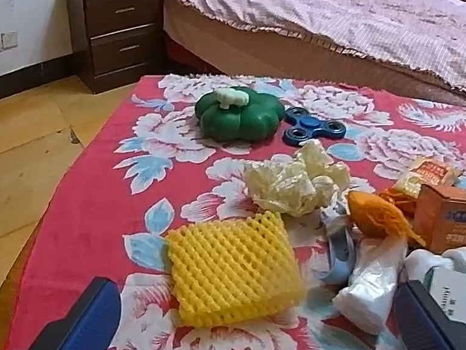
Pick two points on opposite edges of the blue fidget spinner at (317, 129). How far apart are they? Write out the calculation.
Physical span: about 6.0 cm
Edge pixels: (290, 126), (345, 132)
Span in pixels = sqrt((345 - 290)^2 + (132 - 126)^2) = 55 px
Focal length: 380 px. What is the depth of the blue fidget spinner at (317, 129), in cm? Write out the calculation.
Distance from the camera = focal length * physical span / span in pixels = 380 * 6.0 / 55 = 41.5 cm
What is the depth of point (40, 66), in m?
1.691
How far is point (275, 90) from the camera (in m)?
0.485
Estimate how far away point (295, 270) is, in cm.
22.8
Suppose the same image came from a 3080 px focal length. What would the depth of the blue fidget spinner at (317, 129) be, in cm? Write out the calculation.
Distance from the camera = focal length * physical span / span in pixels = 3080 * 6.0 / 55 = 336.0 cm
